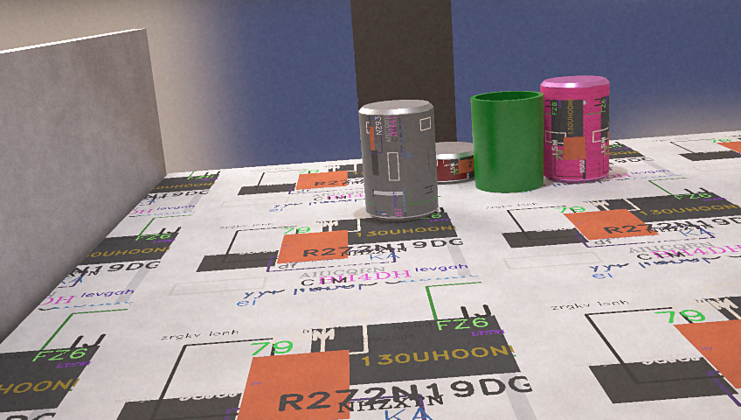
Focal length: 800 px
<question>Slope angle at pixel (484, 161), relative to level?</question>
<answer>89°</answer>
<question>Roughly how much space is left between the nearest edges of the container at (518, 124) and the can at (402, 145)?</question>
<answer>0.07m</answer>
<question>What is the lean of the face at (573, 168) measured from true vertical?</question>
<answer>0°</answer>
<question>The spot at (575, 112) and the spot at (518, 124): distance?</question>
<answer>0.07m</answer>
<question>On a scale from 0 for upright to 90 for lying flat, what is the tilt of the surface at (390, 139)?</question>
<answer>0°</answer>
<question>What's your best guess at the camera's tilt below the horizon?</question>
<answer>15°</answer>
